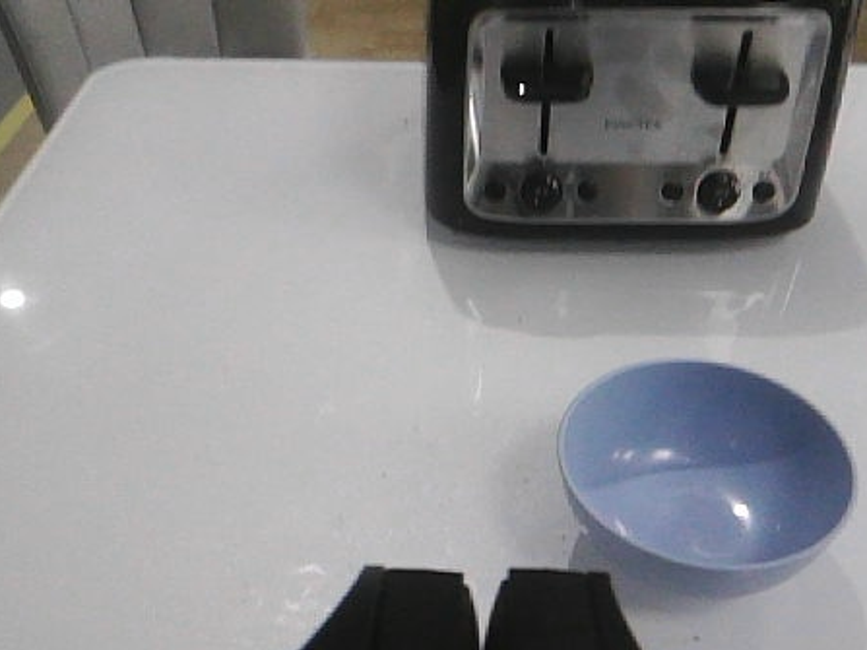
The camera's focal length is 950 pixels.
Width of the blue bowl at (x=706, y=476) please. Approx. 13.1cm
What's the as-the-crow-flies distance from the toaster at (x=625, y=117) to the blue bowl at (x=706, y=476)? Approx. 24.1cm
